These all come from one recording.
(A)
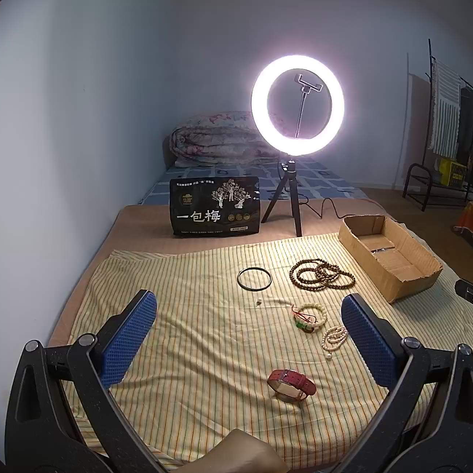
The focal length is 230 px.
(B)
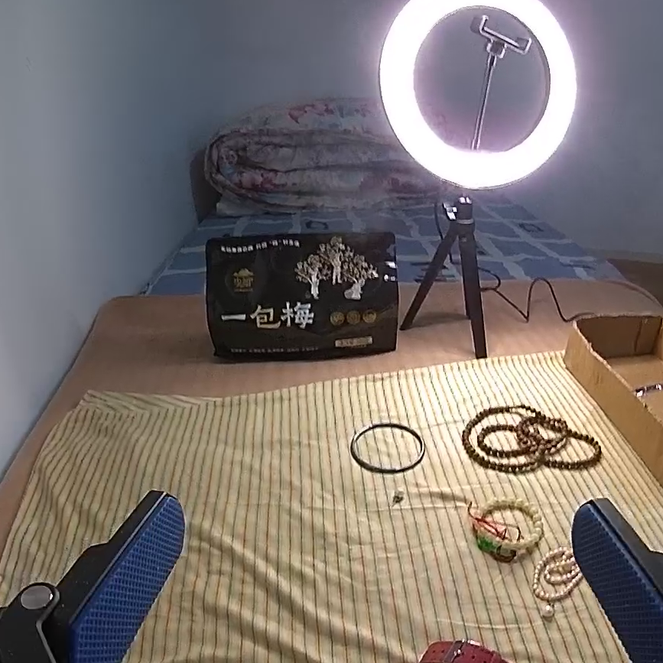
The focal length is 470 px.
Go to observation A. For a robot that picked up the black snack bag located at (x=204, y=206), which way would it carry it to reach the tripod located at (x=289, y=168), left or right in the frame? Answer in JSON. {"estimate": "right"}
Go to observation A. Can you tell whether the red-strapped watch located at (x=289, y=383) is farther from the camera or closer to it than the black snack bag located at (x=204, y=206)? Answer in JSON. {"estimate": "closer"}
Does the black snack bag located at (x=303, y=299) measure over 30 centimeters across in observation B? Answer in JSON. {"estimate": false}
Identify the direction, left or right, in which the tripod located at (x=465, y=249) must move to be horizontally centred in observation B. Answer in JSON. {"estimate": "left"}
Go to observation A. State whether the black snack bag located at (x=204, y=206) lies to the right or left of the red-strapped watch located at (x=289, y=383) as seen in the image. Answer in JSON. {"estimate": "left"}
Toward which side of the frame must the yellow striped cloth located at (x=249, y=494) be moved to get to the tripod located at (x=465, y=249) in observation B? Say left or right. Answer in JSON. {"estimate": "right"}
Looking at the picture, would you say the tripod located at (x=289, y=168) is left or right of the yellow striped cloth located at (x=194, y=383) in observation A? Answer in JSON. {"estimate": "right"}
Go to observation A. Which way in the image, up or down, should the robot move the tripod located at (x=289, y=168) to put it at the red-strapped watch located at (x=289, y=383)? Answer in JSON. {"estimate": "down"}
